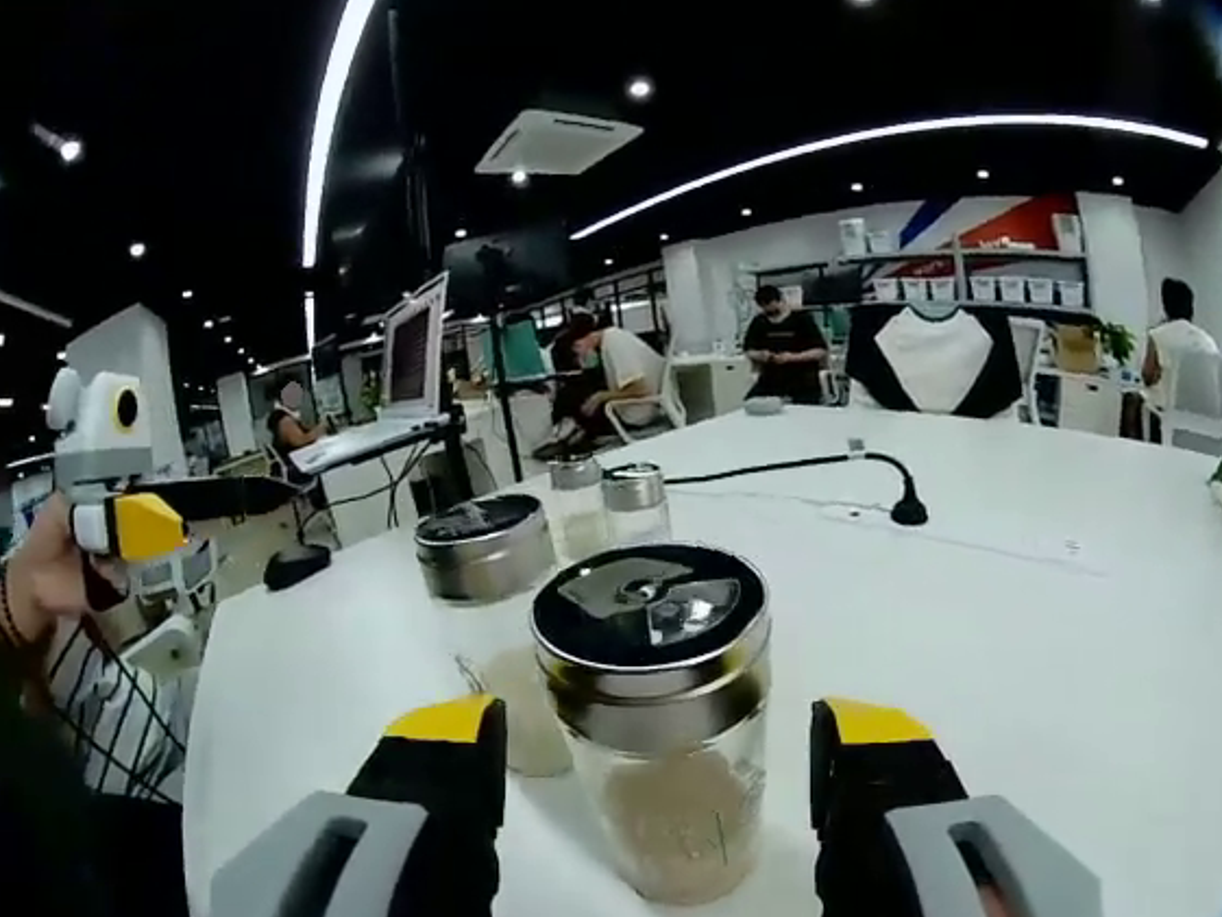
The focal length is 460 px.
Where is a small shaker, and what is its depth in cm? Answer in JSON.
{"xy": [634, 493], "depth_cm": 31.1}
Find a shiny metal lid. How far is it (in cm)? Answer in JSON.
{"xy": [484, 547], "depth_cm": 14.7}
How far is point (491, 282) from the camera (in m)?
1.701
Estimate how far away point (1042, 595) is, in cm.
23.2
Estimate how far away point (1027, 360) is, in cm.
137.5
